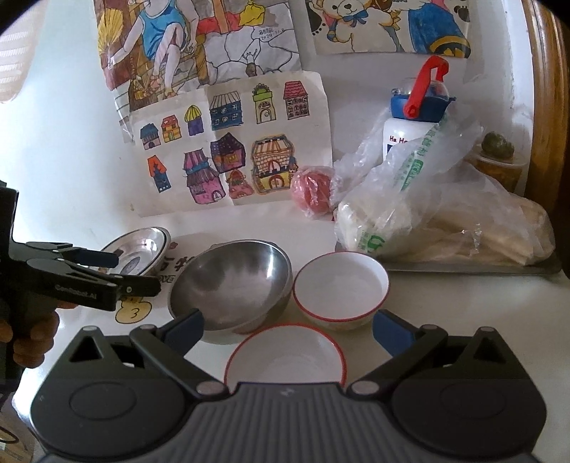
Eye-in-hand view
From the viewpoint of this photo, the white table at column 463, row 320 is 0.201m away.
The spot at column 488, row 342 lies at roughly 0.067m from the camera.
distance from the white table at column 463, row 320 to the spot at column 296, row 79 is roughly 0.379m
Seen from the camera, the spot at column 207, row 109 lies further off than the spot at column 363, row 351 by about 0.172m.
